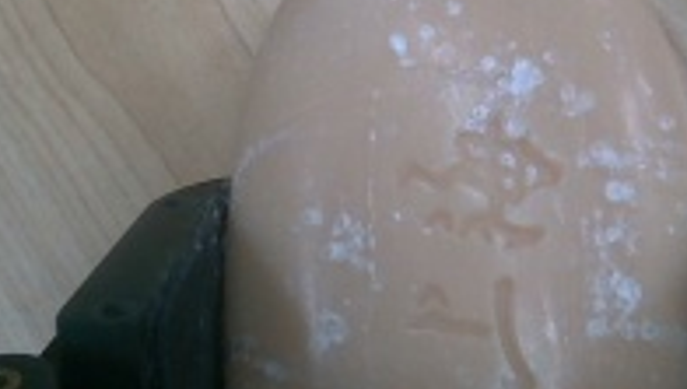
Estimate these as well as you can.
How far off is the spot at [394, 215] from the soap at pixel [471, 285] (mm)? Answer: 10 millimetres
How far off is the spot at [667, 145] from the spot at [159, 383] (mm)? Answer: 55 millimetres
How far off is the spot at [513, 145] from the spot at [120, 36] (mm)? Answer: 69 millimetres
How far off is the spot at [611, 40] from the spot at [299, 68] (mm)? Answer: 33 millimetres
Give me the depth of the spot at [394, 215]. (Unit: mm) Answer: 74 millimetres
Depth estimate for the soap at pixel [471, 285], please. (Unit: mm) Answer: 71 millimetres
